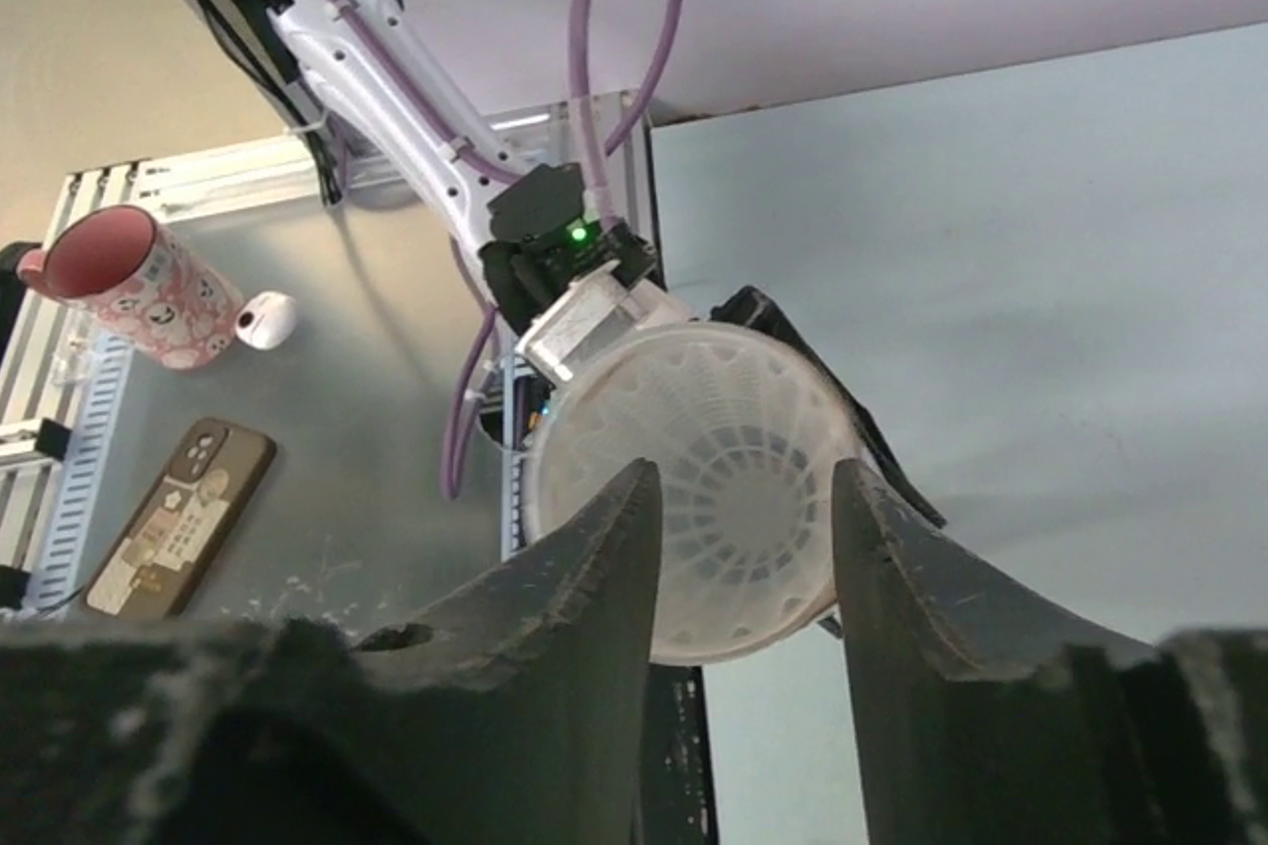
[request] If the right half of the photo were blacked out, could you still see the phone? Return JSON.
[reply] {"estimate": "yes"}
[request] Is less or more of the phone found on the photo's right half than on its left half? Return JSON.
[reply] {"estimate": "less"}
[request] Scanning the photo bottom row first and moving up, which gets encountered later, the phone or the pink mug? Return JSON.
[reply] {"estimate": "the pink mug"}
